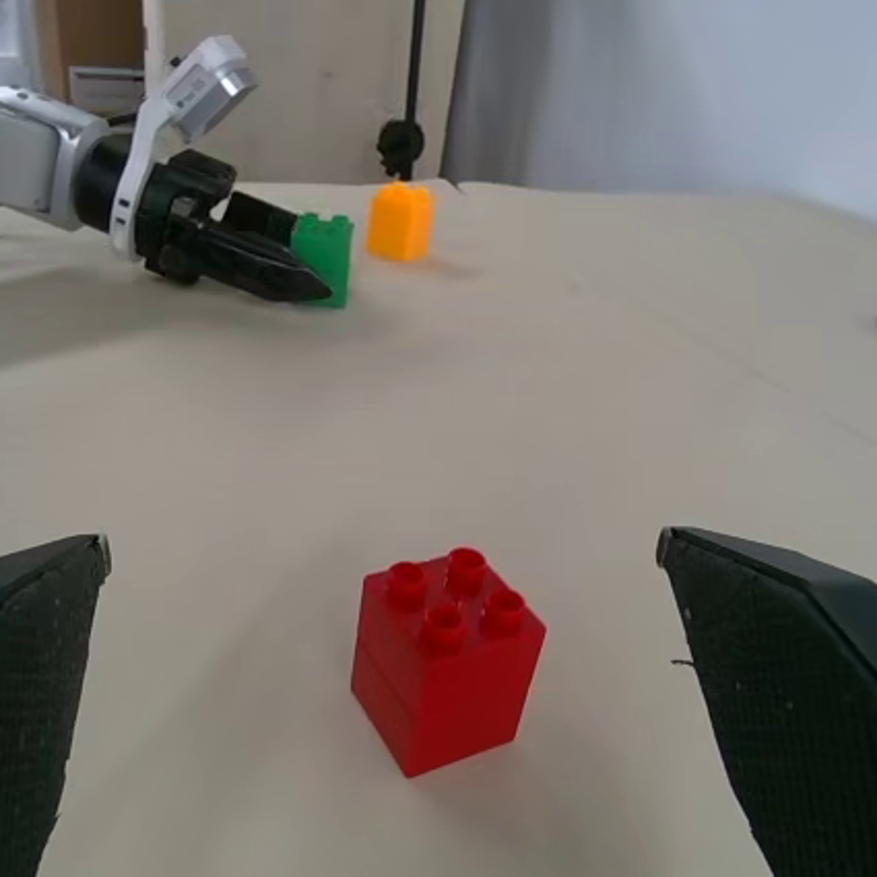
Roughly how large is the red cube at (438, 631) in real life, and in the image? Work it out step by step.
True span ≈ 4.9 cm
Opposite edges: (412, 562), (483, 751)
Span in the image = sqrt((483 - 412)^2 + (751 - 562)^2) = 202 px
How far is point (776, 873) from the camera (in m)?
0.077
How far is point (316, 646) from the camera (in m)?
0.227
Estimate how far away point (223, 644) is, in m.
0.225
